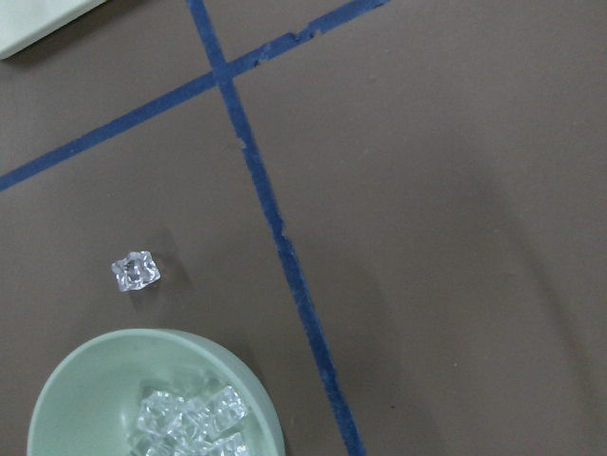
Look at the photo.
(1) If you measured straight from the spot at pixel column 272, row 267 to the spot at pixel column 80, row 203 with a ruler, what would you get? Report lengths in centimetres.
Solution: 13.8
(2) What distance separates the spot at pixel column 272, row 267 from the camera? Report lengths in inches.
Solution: 10.0
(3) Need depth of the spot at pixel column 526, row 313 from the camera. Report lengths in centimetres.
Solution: 22.2
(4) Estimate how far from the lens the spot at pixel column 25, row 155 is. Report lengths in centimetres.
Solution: 29.8
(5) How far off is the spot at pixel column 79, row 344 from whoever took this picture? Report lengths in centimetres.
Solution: 28.5
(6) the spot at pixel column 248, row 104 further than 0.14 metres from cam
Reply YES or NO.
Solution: YES.
